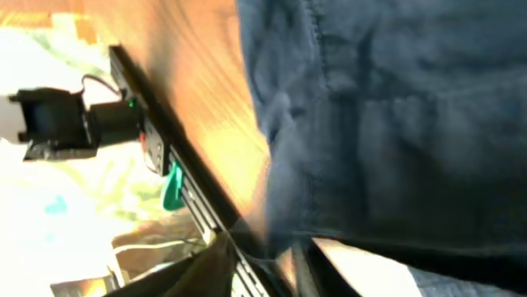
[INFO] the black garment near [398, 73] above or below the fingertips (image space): above
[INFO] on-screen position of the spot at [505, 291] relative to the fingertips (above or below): below
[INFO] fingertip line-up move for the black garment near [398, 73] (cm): 6.4 right and 4.7 up
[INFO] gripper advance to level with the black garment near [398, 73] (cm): 6.7
